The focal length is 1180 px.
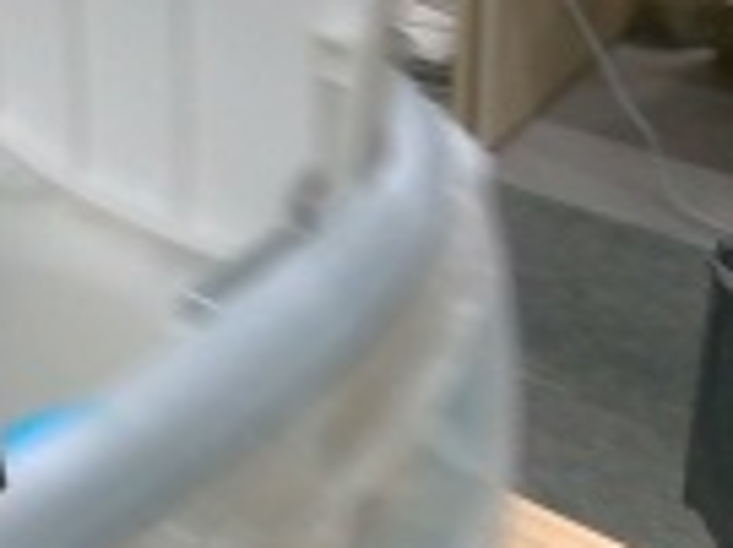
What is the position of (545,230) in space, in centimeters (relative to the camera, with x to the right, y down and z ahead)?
(24.6, -6.2, 169.8)

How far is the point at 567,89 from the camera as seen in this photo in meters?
1.99

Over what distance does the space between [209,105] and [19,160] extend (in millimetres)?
74

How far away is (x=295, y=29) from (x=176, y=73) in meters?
0.04

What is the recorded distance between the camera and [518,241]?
5.498 ft

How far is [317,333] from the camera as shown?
0.526 ft

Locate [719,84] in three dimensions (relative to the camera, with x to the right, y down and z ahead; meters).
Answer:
(0.575, -0.316, 2.011)

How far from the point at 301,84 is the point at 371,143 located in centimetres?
1.4

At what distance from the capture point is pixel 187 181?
216mm

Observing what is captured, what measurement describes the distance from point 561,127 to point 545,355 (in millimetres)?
536

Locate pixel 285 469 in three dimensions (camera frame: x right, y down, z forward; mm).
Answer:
(-11, 26, 160)

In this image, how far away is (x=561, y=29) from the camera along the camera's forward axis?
1.87m

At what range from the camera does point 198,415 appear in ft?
0.48

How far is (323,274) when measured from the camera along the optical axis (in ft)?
0.54

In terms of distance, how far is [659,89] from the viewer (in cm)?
199.3

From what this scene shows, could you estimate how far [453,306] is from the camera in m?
0.20

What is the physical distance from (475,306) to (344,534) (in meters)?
0.05

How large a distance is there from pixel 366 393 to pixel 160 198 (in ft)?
0.23
